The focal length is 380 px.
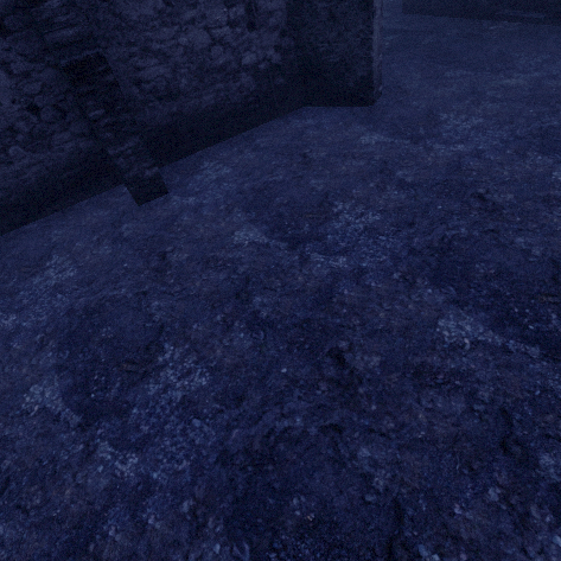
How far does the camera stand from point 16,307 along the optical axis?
571cm

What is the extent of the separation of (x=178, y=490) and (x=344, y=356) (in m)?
2.01

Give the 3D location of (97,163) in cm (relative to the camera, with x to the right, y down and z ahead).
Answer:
(-346, -218, 767)

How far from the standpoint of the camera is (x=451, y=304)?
162 inches

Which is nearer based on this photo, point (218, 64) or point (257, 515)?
point (257, 515)

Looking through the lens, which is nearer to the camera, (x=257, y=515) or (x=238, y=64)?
(x=257, y=515)

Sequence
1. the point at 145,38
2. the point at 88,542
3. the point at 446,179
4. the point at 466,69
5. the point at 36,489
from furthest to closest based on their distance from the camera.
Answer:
1. the point at 466,69
2. the point at 145,38
3. the point at 446,179
4. the point at 36,489
5. the point at 88,542

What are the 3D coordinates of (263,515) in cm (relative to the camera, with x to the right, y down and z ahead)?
(-13, 192, 292)

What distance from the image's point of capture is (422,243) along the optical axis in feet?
16.2

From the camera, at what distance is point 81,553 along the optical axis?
301 cm

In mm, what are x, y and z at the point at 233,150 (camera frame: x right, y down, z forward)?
(-953, -2638, 8218)

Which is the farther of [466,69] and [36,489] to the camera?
[466,69]

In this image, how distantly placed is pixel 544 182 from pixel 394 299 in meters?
3.08

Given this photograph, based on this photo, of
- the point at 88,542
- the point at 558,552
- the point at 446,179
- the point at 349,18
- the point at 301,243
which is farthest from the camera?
the point at 349,18

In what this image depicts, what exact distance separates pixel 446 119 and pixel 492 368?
219 inches

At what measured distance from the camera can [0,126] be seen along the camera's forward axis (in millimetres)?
6722

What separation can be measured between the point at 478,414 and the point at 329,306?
6.38ft

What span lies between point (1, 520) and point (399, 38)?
536 inches

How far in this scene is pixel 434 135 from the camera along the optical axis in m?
6.96

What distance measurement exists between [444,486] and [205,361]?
2.67 m

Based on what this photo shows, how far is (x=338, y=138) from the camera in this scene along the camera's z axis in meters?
7.65

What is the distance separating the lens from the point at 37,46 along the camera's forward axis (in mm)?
6481

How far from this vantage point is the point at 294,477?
122 inches
